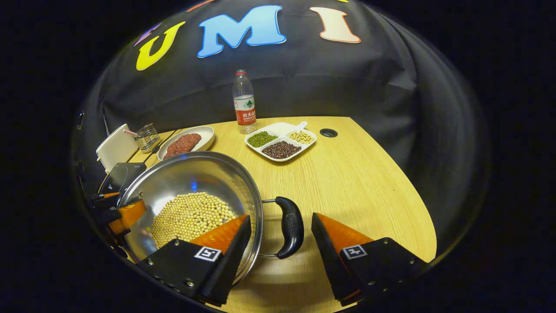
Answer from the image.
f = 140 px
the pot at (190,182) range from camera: 22 cm
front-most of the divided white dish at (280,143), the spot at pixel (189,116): the divided white dish at (280,143)
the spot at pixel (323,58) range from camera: 33 cm
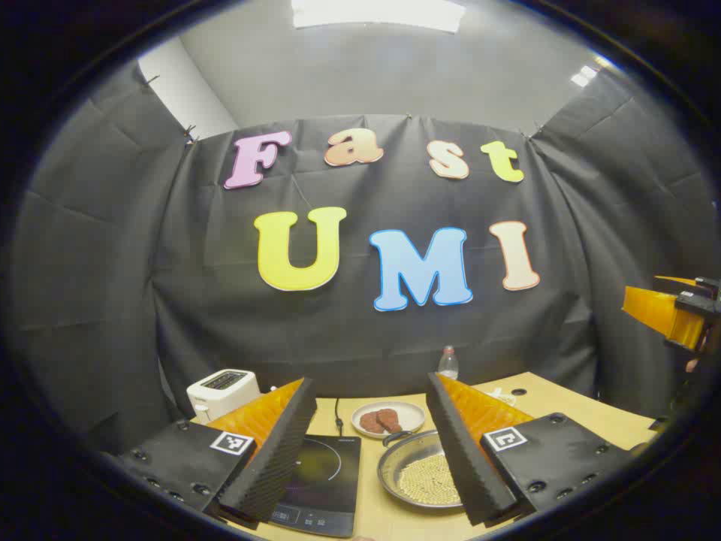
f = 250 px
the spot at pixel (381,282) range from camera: 86 cm
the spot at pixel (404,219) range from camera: 92 cm
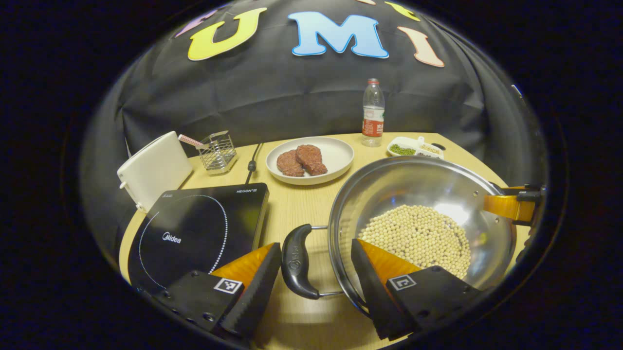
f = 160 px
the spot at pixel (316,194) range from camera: 30 cm
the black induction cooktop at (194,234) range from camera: 16 cm
